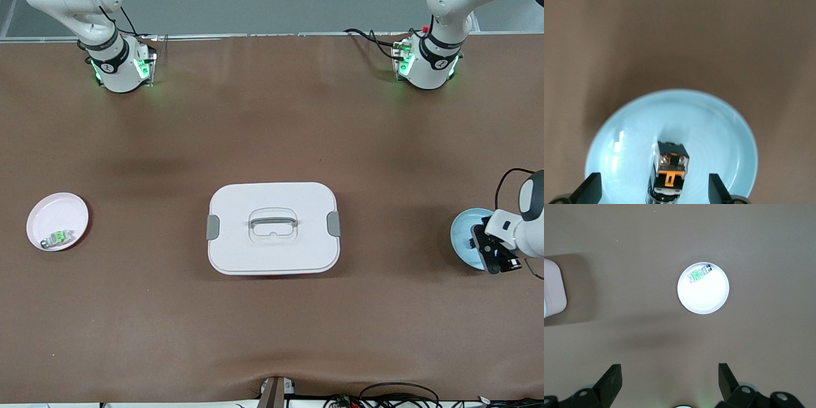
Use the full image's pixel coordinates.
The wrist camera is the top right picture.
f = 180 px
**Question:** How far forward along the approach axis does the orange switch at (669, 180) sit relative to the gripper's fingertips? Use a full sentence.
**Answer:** The fingertips would draw level with the orange switch at (669, 180) after a forward move of 0.7 cm.

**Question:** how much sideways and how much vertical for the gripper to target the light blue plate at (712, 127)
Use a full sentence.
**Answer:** In the plane normal to the approach direction, the tool must move to align with the light blue plate at (712, 127) by 5.9 cm to the right and 4.6 cm up.

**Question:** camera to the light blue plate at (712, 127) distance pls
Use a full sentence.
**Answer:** Judging by eye, the light blue plate at (712, 127) is 19.5 cm from the camera.

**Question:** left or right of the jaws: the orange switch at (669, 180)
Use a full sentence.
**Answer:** To reach the orange switch at (669, 180), the hand has to go right.

